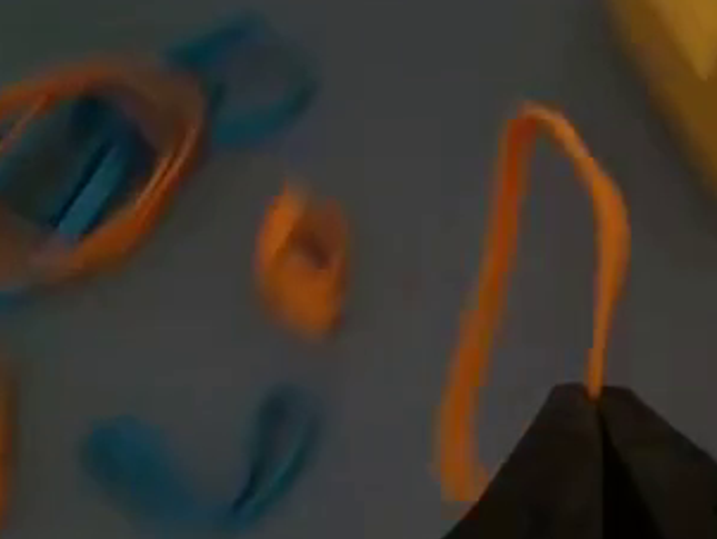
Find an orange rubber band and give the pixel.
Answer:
(479,330)

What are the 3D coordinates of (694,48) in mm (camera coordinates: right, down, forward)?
(77, -51, 169)

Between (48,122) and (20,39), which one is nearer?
(48,122)

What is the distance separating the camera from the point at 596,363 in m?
0.19

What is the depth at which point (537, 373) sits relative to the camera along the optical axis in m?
0.20

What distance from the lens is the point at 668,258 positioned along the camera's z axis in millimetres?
205

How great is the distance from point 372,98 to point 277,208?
48 mm

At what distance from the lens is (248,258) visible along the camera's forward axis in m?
0.23

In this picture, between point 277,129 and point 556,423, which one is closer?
point 556,423

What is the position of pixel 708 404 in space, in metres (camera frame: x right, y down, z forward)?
(0.091, 0.035, 0.188)

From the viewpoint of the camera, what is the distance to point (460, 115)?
0.24 meters

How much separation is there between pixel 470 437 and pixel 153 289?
3.95 inches

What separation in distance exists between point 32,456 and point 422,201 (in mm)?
125

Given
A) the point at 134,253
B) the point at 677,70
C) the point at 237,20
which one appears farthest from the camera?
the point at 237,20

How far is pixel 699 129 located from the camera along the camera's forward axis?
0.635ft

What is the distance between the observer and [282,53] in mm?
257

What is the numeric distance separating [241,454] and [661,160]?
14.3 cm

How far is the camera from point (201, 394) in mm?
221
